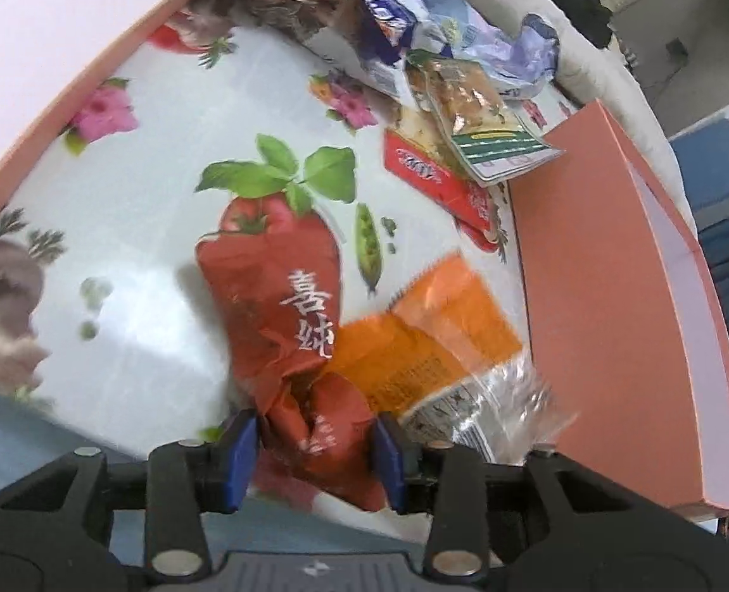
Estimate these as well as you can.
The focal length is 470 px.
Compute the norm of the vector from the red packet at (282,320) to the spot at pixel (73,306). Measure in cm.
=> 8.0cm
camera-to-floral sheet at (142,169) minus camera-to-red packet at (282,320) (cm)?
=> 3.3cm
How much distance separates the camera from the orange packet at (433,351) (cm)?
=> 18.5cm
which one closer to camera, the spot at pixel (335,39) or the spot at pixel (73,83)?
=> The spot at pixel (73,83)
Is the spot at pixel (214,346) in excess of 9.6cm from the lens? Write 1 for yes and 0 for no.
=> 1
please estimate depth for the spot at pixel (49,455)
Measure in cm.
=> 13.0cm
